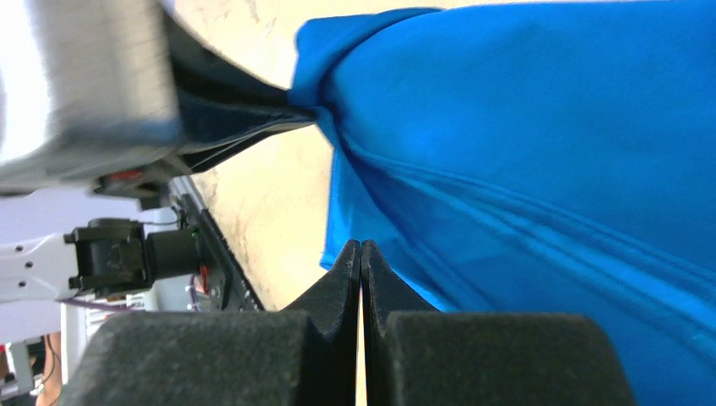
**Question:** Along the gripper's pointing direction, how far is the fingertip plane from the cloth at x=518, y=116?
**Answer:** 0.8 centimeters

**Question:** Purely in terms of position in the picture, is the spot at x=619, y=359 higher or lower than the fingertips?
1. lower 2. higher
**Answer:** 1

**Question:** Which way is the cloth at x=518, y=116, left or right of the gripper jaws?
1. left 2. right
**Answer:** 2

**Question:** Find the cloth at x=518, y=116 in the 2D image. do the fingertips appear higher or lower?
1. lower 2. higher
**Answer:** 1

